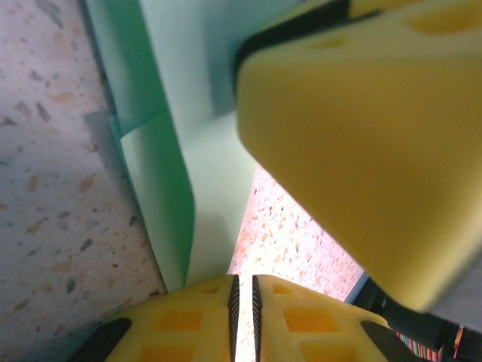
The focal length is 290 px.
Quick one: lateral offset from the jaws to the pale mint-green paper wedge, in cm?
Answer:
left by 1.4 centimetres
